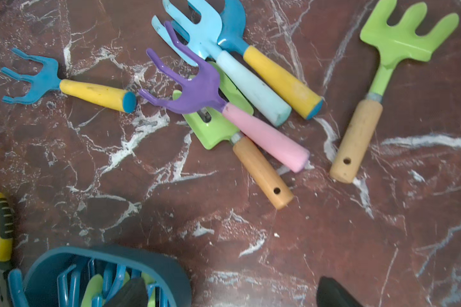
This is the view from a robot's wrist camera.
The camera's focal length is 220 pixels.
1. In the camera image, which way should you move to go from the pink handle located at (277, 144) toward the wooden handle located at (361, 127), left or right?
Right
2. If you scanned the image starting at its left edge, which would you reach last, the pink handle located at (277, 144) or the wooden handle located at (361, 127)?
The wooden handle
